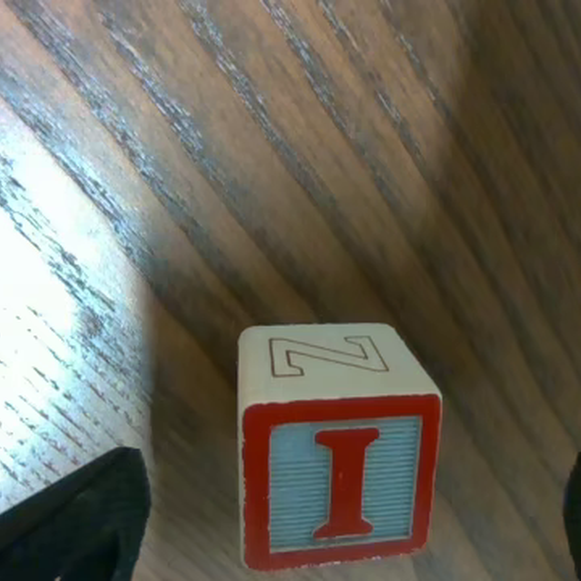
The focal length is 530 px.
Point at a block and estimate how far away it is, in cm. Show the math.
Pixel: (339, 397)
Edge pixels: (240, 448), (437, 445)
Size in pixels = √((437 - 240)² + (448 - 445)²) = 197 px
True size ≈ 3.0 cm
Depth = focal length · true size / size in pixels = 530 · 3.0 / 197 = 8.1 cm
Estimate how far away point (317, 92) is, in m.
0.091
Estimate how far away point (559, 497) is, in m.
0.131
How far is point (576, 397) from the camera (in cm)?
12.3
